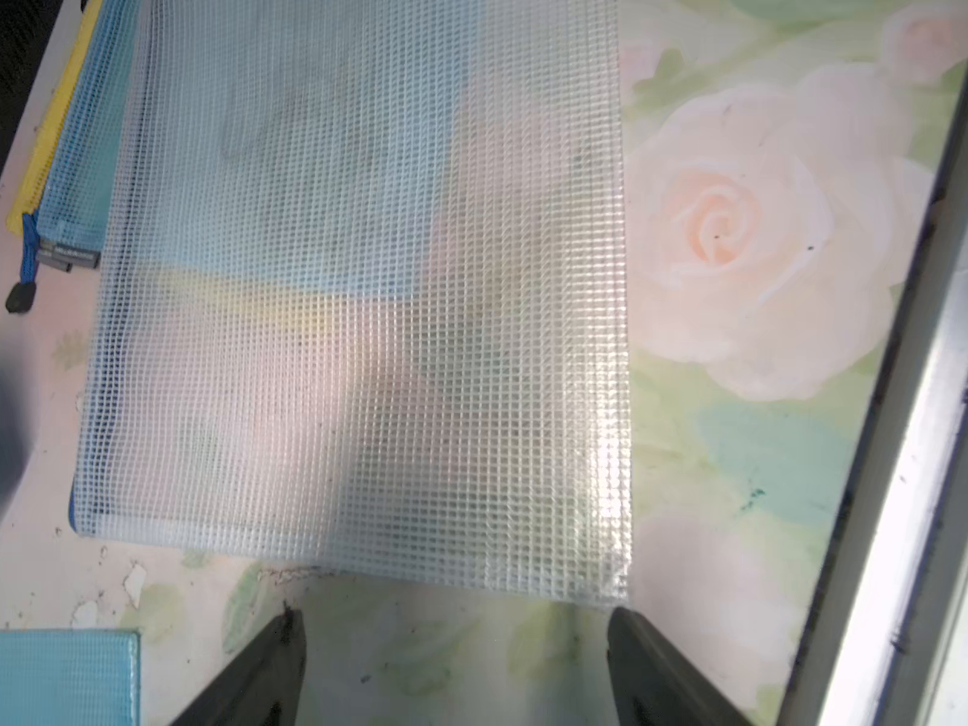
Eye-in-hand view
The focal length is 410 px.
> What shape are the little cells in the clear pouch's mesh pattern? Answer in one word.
square
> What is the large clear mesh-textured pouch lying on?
a floral-patterned surface
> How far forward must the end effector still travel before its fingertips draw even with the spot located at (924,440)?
2.4cm
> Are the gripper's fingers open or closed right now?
open
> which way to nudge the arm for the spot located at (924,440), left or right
right
